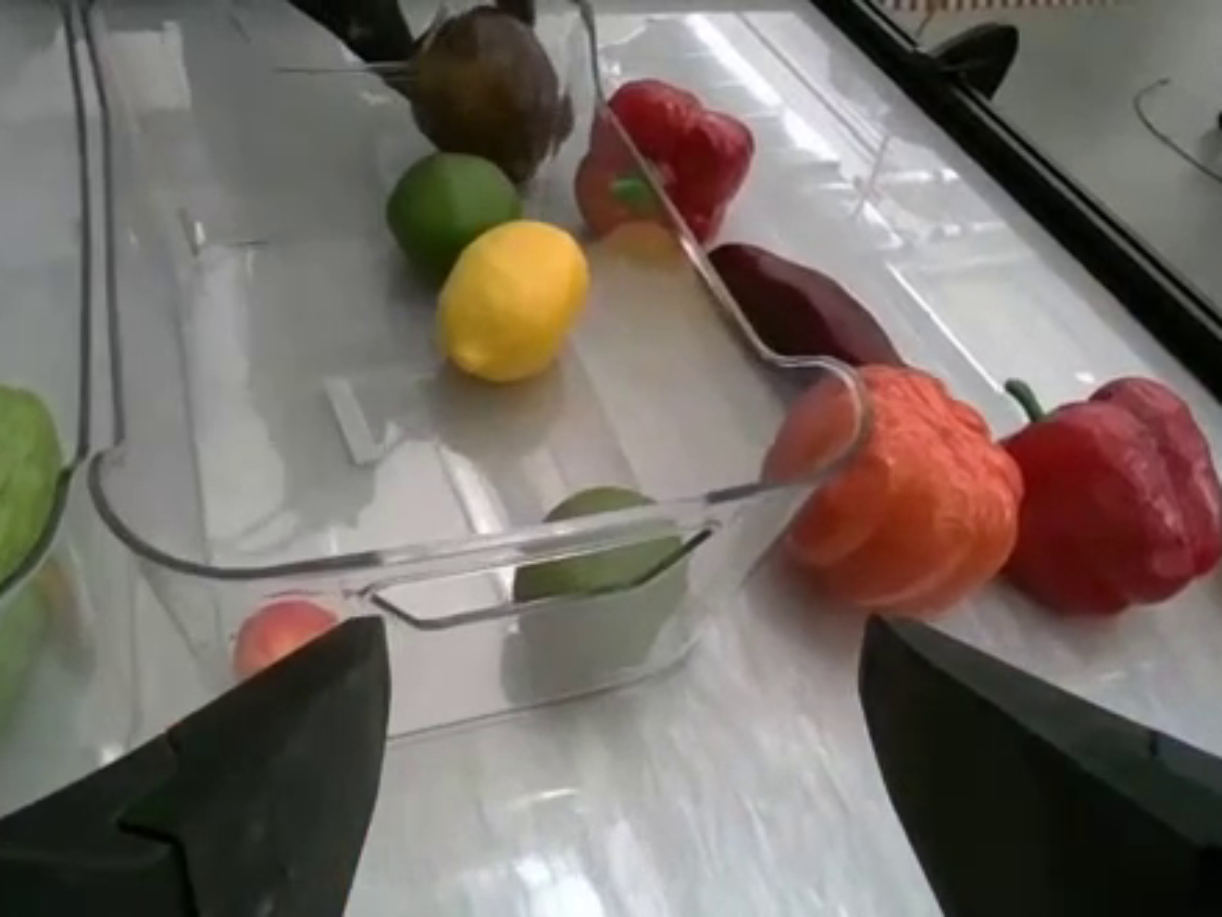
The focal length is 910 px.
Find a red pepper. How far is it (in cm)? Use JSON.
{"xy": [1120, 515], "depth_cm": 28.7}
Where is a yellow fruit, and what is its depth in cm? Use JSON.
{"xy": [515, 287], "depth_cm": 31.8}
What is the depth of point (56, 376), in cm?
32.5
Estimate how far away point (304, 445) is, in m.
0.321
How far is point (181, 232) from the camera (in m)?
0.387
